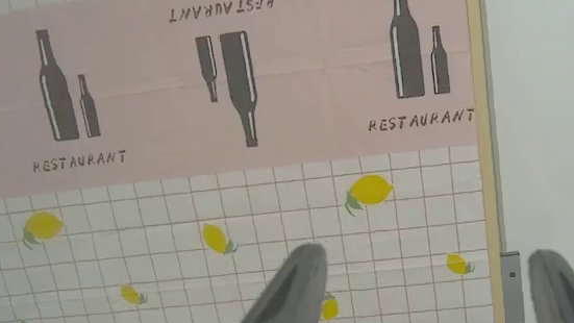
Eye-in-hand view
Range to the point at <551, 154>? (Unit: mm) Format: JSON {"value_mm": 865}
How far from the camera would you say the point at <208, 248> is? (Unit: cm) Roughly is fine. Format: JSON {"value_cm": 88}
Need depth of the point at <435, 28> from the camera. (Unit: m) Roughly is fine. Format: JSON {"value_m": 0.74}
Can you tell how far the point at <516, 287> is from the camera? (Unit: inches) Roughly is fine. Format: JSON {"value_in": 34}
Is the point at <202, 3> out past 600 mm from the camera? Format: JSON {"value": true}
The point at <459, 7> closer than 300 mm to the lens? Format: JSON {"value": false}
